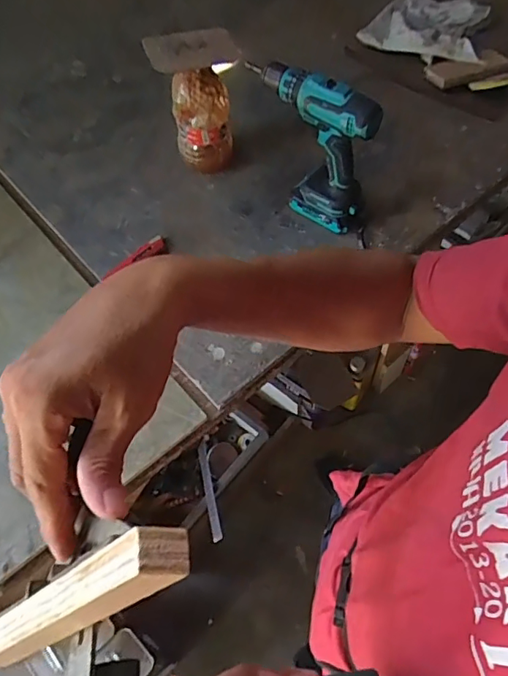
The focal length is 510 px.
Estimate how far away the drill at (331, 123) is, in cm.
80.7
